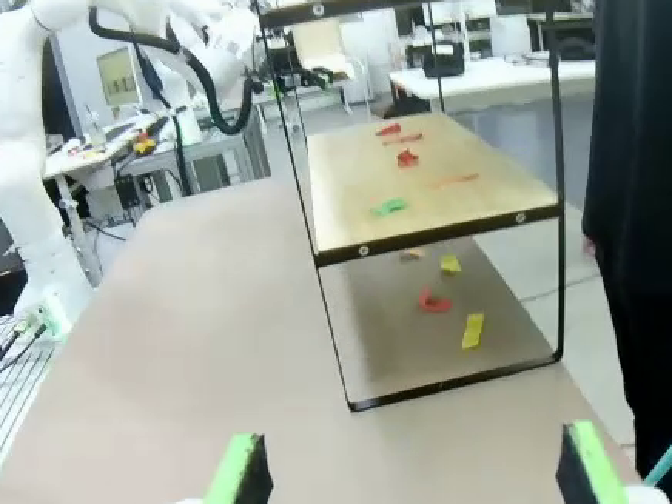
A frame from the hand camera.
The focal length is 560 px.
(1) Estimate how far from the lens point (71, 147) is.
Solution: I'd say 118.1 in.
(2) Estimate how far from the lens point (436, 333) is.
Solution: I'd say 22.9 in.
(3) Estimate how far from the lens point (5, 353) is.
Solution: I'd say 40.7 in.
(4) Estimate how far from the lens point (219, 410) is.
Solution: I'd say 21.9 in.
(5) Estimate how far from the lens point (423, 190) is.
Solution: I'd say 20.0 in.
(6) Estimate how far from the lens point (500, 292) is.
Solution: I'd say 24.4 in.
